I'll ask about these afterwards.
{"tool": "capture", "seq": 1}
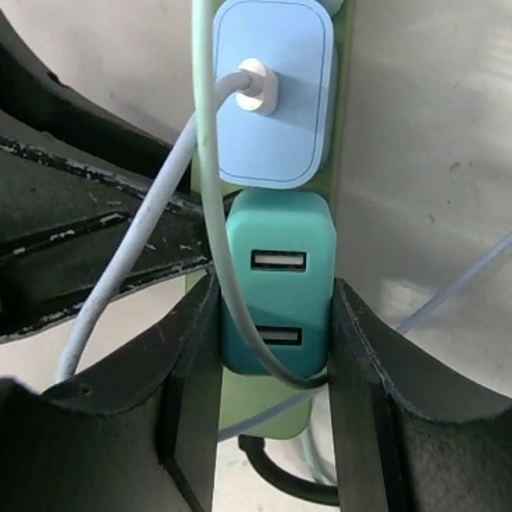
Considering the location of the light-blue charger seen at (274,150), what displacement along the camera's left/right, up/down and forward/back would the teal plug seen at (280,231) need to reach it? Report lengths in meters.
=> 0.001 left, then 0.019 up, then 0.002 forward
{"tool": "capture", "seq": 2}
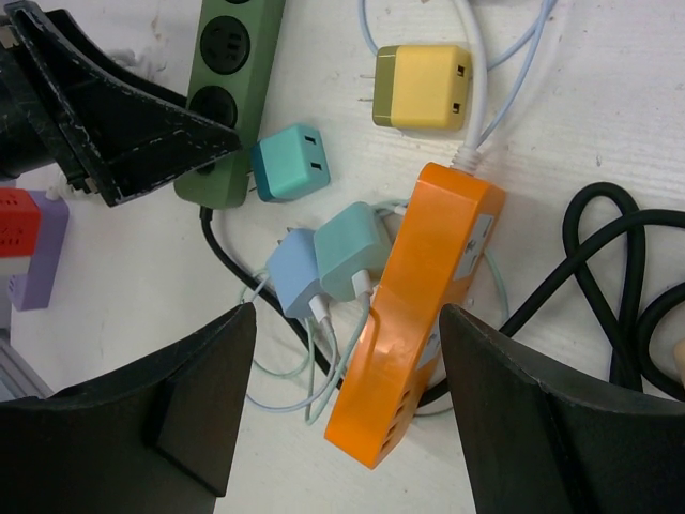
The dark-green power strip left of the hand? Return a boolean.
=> True
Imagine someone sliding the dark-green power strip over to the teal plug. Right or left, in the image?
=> right
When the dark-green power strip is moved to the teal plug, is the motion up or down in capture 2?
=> down
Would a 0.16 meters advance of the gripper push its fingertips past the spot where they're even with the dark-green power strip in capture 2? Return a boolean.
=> False
